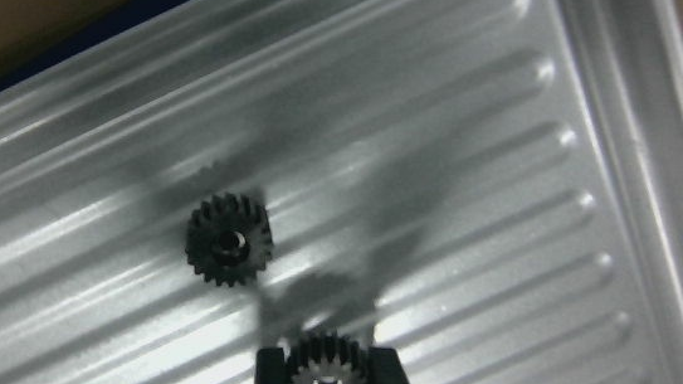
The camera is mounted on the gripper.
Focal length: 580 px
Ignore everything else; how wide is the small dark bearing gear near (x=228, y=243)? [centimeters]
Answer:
Looks like 2.1 cm.
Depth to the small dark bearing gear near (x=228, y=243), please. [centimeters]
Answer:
It's 14.4 cm away.
